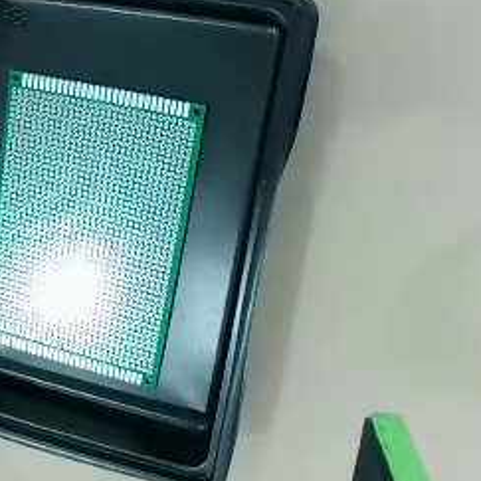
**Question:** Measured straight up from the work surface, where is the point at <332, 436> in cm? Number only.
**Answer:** 0.0

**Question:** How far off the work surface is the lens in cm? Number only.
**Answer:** 25.5

